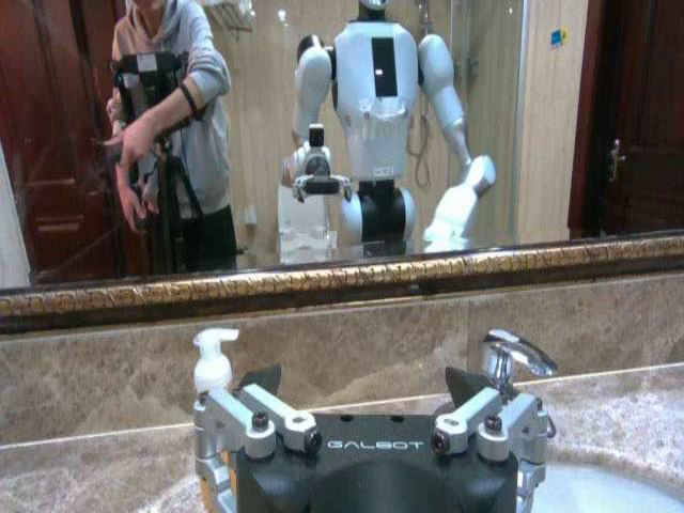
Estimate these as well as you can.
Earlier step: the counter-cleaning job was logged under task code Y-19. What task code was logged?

The logged task code was Y-19.

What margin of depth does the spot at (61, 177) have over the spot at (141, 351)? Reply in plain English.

The spot at (61, 177) sits 108.0 centimetres further back.

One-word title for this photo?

Bathroom

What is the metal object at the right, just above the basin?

It is a shiny chrome faucet.

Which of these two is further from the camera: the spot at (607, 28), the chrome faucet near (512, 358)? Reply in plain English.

the spot at (607, 28)

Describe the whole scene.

A robot gripper is held over a stone-patterned washbasin counter with a white pump bottle and a chrome faucet. A large mirror with an ornate gold and dark frame reflects a white humanoid robot and a person in a grey hoodie standing next to a tripod.

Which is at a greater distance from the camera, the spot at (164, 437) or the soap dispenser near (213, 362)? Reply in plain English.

The spot at (164, 437) is farther.

